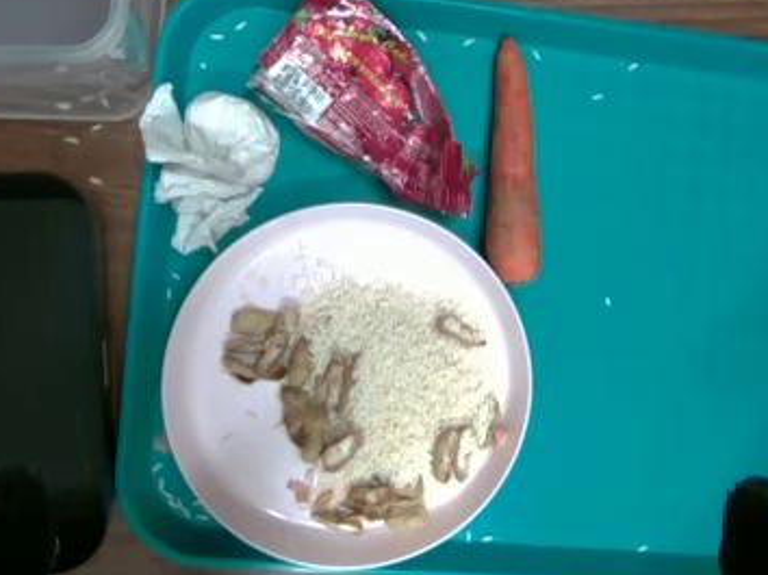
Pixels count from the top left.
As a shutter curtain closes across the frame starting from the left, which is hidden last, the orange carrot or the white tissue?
the orange carrot
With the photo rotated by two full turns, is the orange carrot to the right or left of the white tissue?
right
